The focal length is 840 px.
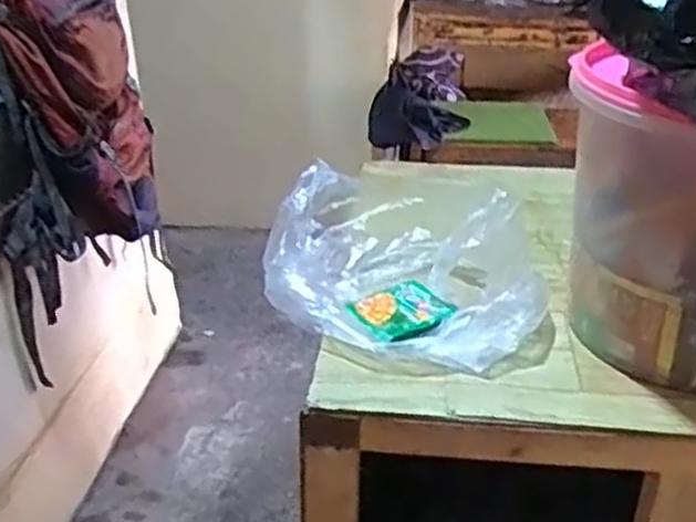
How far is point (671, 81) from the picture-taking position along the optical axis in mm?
562

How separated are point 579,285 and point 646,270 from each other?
0.283 ft

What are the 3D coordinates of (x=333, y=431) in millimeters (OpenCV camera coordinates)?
(-11, 138, 674)

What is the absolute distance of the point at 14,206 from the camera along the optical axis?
168.9 centimetres

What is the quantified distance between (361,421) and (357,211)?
30.0 centimetres

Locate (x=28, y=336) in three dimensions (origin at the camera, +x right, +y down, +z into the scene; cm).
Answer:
(-67.9, 16.1, 179.3)

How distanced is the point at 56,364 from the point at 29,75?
2.171 feet

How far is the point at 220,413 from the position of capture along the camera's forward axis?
237.3cm

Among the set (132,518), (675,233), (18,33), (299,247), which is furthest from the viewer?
(132,518)

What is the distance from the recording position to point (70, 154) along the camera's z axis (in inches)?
67.39

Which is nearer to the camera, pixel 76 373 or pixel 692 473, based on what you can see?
pixel 692 473

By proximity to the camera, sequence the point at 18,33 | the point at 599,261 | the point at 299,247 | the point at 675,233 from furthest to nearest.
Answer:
1. the point at 18,33
2. the point at 299,247
3. the point at 599,261
4. the point at 675,233

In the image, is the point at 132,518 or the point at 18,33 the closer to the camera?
the point at 18,33

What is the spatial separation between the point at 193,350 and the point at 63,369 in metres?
0.91

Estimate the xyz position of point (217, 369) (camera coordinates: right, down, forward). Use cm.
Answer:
(-39.9, 33.4, 257.2)

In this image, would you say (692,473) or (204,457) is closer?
(692,473)

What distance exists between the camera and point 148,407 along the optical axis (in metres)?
2.58

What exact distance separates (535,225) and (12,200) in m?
1.15

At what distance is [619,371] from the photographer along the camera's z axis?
2.348 ft

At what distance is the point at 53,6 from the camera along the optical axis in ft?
5.36

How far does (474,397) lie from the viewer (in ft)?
2.23

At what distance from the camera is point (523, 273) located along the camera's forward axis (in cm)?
73.9

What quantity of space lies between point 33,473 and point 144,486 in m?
0.35
